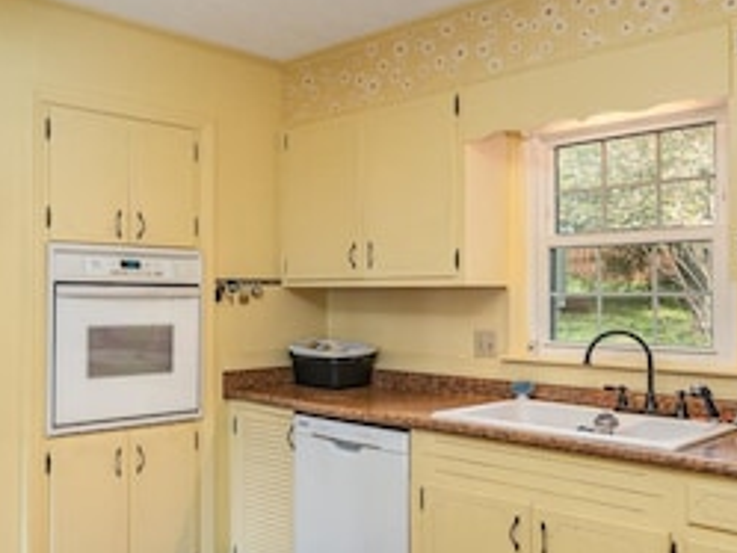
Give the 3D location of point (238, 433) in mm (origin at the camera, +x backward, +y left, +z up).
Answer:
(-3470, 594, -705)

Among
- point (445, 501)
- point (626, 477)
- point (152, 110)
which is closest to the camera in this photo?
point (626, 477)

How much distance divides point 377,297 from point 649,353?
1.34 meters

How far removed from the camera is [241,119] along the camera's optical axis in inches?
144

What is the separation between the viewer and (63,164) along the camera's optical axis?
9.72 feet

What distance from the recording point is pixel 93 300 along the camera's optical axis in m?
3.03

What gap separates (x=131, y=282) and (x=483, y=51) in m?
1.66

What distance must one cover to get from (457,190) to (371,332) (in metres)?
0.95

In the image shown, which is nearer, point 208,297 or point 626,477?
point 626,477

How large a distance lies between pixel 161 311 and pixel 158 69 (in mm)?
1018

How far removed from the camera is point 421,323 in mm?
3569

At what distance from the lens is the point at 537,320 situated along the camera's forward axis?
10.6 feet

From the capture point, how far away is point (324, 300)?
3.96m

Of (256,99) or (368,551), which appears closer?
(368,551)

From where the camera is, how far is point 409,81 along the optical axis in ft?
11.0

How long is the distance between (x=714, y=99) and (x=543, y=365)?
3.75 feet

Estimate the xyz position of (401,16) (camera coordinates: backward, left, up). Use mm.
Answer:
(-3251, -115, 1042)

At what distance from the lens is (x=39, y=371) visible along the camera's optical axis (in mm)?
2856

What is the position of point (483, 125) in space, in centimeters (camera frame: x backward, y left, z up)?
(-307, -42, 57)

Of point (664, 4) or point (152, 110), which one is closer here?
point (664, 4)

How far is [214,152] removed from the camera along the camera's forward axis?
3.49 m

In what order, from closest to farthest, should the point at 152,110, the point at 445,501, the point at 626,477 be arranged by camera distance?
the point at 626,477 < the point at 445,501 < the point at 152,110

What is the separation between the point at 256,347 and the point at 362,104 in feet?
3.94
